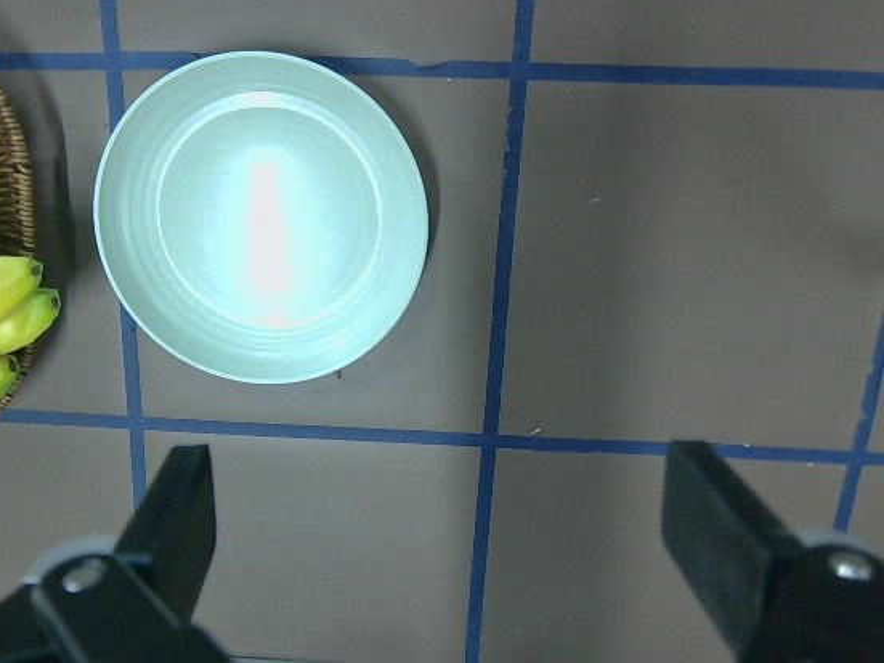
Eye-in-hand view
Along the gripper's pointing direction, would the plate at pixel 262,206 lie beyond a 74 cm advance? no
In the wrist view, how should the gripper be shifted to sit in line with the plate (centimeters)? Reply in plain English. Approximately 9.2 cm left and 1.8 cm up.
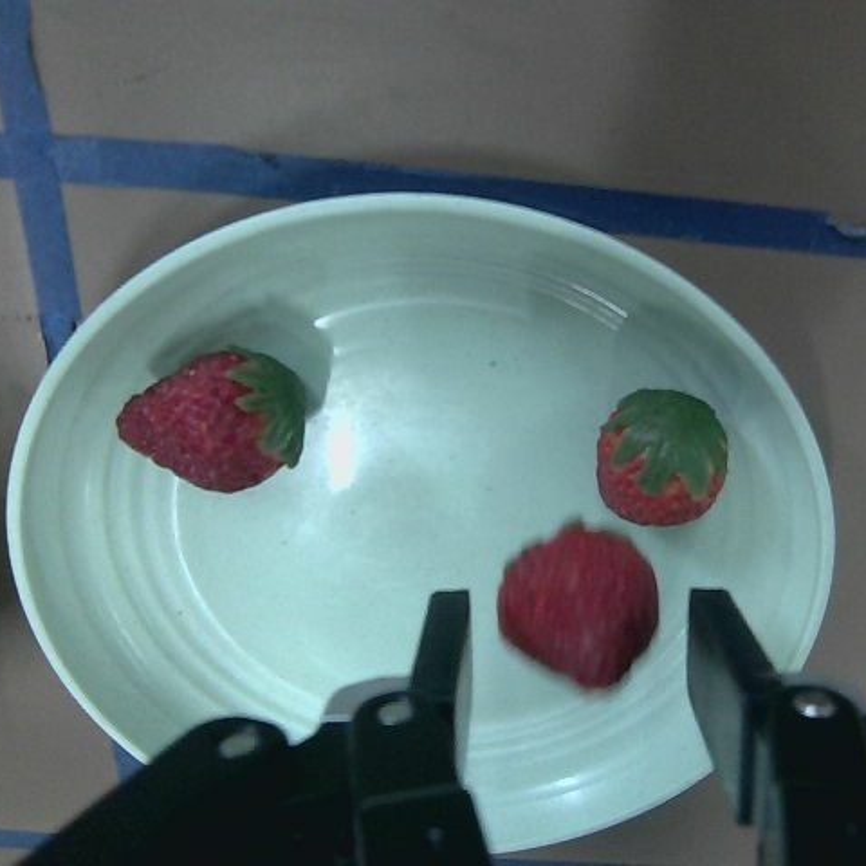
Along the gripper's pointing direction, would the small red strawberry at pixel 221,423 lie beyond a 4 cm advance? no
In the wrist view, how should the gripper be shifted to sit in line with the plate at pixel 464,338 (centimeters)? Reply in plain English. Approximately 2.6 cm left and 5.1 cm up.
